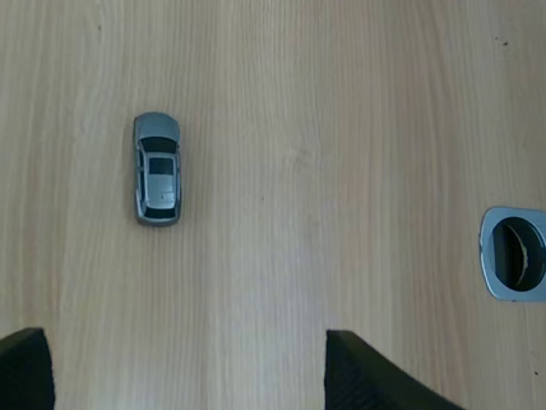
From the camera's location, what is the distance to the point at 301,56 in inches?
13.51

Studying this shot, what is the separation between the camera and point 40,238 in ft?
0.874

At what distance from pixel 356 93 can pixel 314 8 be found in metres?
0.068

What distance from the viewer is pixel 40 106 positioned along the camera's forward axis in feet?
0.914

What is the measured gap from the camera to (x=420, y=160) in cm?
36.1

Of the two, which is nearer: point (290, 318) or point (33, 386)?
point (33, 386)

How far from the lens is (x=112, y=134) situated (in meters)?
0.290

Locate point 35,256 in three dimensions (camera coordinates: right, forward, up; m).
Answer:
(-0.131, 0.264, -0.028)

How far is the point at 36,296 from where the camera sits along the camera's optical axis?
0.261m

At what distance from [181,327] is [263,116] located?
5.64 inches

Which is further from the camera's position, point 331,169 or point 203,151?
point 331,169

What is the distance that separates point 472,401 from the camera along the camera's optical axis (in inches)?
13.46

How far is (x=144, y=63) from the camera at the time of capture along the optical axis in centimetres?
30.4

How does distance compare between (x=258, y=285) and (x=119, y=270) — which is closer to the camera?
(x=119, y=270)

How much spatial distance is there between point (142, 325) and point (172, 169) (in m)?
0.091

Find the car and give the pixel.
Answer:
(157, 167)

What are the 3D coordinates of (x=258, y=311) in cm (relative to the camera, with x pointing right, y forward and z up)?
(-0.9, 30.2, -6.5)

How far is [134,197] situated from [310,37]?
0.547 feet
